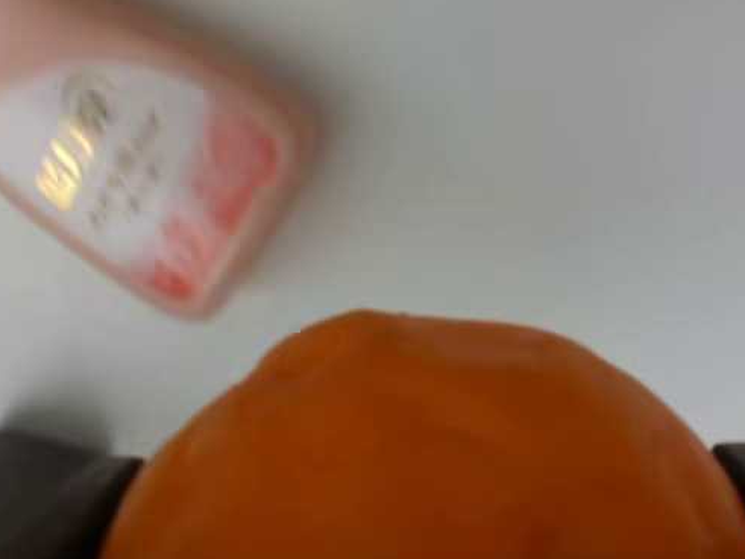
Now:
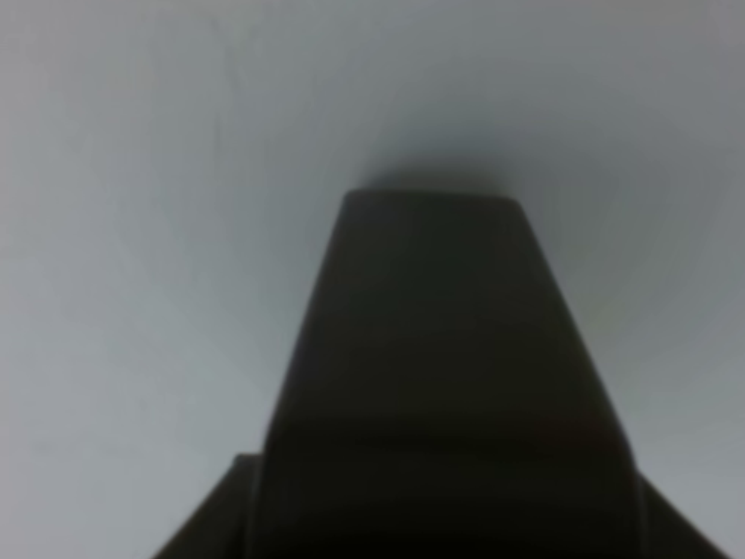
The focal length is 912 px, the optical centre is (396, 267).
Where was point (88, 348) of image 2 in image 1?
out of view
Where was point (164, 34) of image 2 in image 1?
out of view
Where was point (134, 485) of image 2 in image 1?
out of view
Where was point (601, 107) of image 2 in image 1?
[168, 360]
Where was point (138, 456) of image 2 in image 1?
out of view
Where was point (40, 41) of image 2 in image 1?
out of view
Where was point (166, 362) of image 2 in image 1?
out of view
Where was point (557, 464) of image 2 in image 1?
moved
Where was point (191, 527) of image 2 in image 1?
on the gripper
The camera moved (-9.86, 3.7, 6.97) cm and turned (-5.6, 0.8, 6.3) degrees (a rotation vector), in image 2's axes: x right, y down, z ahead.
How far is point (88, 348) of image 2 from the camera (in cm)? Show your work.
Same point in image 1: out of view, so can't triangulate
Estimated depth ≈ 18.3 cm
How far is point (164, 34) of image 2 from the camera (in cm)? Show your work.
Same point in image 1: out of view, so can't triangulate
Estimated depth ≈ 16.6 cm
